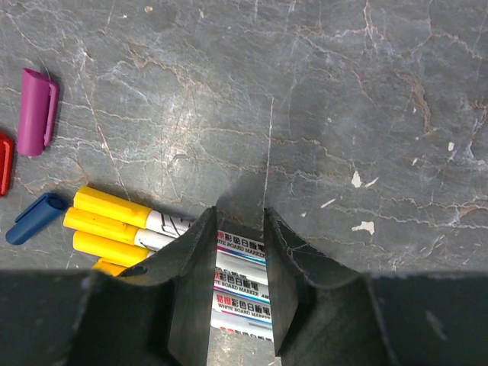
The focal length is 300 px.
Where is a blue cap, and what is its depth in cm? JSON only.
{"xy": [49, 205], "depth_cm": 15.6}
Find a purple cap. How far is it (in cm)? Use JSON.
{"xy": [40, 91], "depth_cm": 13.9}
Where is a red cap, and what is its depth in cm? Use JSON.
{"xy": [5, 142], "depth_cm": 15.4}
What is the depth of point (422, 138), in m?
0.13
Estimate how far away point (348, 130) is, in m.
0.14
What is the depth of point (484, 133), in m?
0.13
